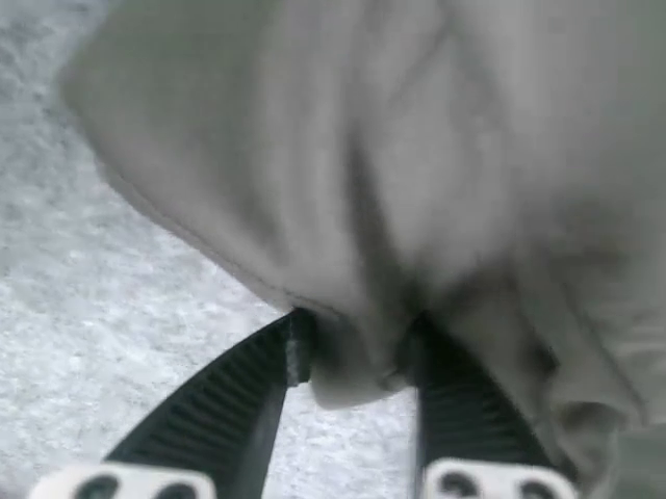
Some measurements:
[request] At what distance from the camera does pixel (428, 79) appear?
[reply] About 0.083 metres
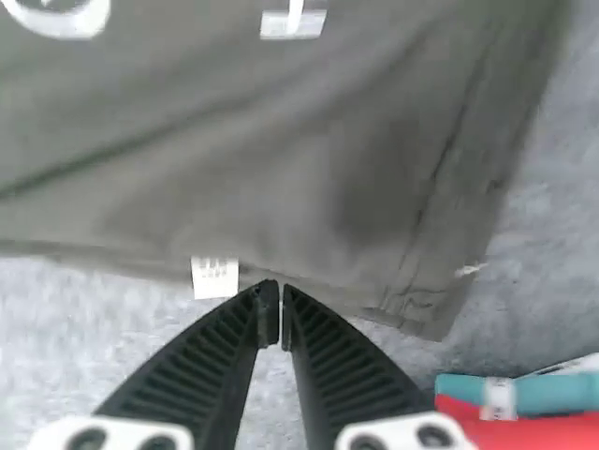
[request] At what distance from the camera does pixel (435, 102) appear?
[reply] About 0.138 metres
